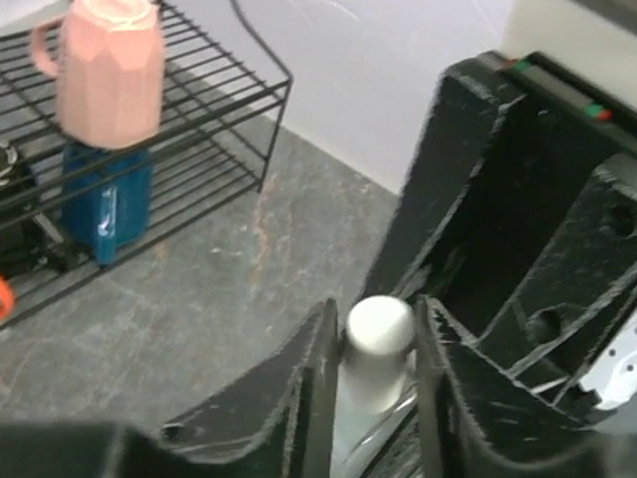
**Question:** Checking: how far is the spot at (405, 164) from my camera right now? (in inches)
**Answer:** Around 32.9 inches

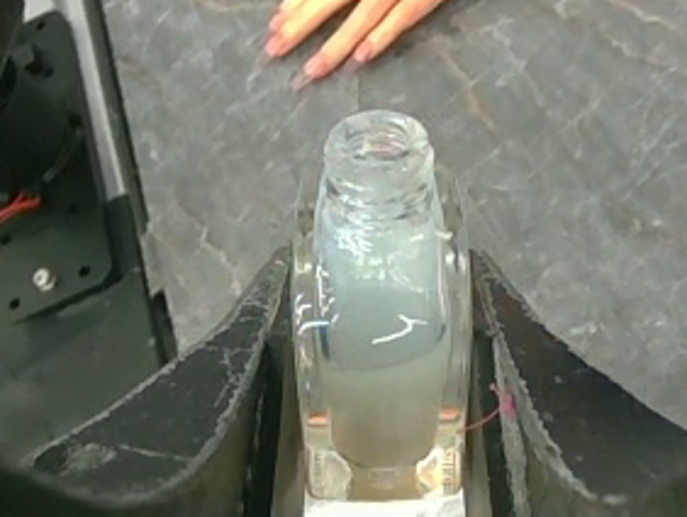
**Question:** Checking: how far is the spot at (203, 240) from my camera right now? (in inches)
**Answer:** Around 19.3 inches

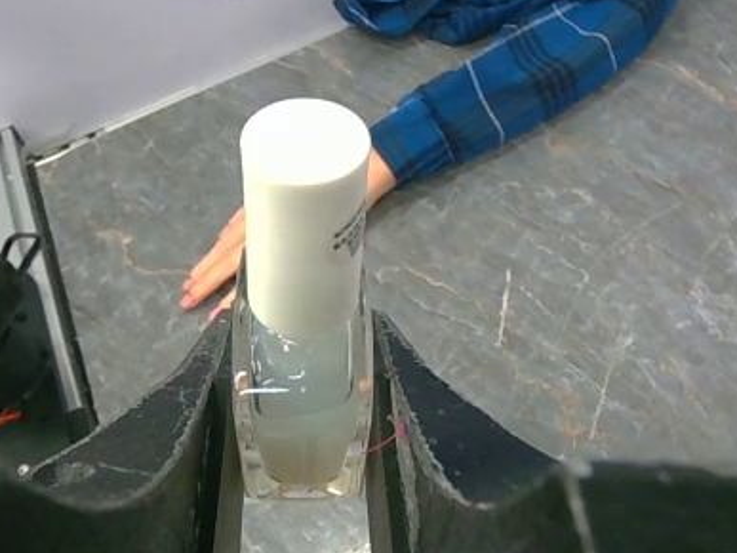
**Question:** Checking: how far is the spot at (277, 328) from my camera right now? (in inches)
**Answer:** Around 4.0 inches

